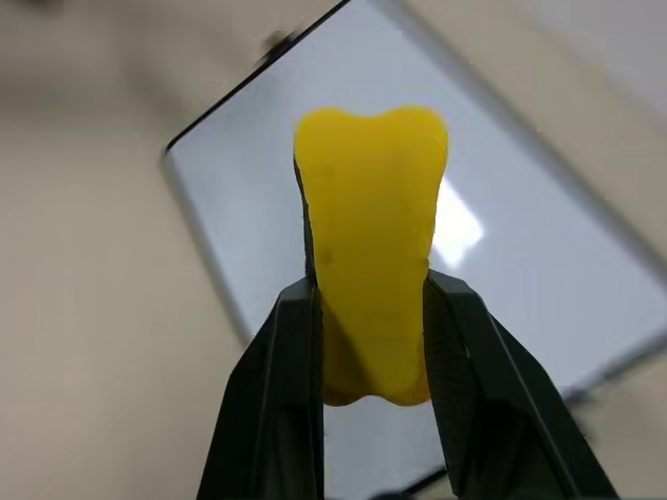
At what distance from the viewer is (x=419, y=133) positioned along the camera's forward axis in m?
0.095

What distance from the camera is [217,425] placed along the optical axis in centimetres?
6.1

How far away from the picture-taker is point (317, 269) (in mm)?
93

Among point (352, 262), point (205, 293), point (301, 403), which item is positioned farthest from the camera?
point (205, 293)

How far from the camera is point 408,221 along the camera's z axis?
94 mm

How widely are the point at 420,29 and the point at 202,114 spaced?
6.11 inches

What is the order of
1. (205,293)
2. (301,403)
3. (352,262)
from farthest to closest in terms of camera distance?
(205,293) → (352,262) → (301,403)

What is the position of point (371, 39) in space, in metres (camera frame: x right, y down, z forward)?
(0.024, -0.133, 0.263)

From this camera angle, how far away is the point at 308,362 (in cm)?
6.8

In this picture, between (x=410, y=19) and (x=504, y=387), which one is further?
(x=410, y=19)

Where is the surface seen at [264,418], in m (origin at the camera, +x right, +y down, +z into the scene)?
(-0.010, 0.025, 0.061)

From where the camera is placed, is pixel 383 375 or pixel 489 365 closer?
pixel 489 365

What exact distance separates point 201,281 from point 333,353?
181mm

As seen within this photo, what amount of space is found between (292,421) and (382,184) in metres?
0.054

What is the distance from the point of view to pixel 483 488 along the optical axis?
6.9 centimetres

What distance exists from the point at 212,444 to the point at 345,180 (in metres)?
0.059

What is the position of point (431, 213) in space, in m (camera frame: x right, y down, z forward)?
(0.022, -0.008, 0.095)

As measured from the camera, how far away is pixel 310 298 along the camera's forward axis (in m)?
0.084

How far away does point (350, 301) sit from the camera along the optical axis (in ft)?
0.307

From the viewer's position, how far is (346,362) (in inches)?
3.71

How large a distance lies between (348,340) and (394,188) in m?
0.036

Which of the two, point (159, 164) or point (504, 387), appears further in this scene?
point (159, 164)

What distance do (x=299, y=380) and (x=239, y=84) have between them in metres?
0.262
